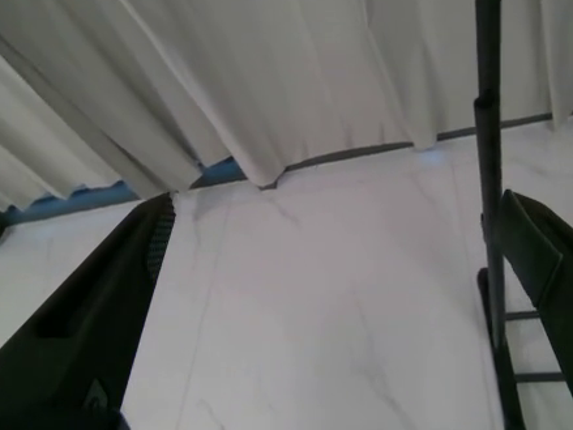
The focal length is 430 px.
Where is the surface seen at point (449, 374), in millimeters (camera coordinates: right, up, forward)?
(388, -378, 985)

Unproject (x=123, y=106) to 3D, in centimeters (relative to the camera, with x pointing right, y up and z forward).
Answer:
(-51.6, 34.5, 136.9)

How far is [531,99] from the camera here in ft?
4.114

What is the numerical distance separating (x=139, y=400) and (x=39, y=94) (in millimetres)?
911

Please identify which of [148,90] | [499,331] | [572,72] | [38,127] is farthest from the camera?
[38,127]

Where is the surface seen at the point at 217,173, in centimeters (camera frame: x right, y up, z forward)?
(-26.4, 16.1, 166.1)

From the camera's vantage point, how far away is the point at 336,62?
127.4cm

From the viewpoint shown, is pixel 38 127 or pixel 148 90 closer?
pixel 148 90

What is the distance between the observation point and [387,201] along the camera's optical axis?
1.342 m

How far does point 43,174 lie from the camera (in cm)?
181.9

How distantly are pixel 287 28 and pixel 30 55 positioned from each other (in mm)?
709

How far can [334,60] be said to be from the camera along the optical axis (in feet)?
4.170

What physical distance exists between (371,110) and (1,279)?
170.5cm

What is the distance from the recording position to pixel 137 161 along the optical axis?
1.500 m

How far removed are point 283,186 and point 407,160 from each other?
44.6 centimetres

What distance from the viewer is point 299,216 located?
144.3 centimetres

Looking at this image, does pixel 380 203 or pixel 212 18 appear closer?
pixel 212 18

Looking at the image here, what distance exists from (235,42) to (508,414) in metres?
1.163

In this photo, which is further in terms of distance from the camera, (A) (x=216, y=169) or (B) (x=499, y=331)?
(A) (x=216, y=169)

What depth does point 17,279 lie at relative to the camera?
1827 mm

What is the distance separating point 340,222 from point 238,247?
36.2 cm

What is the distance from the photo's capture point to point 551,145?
48.59 inches

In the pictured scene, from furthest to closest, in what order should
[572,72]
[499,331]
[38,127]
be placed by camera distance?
[38,127], [572,72], [499,331]
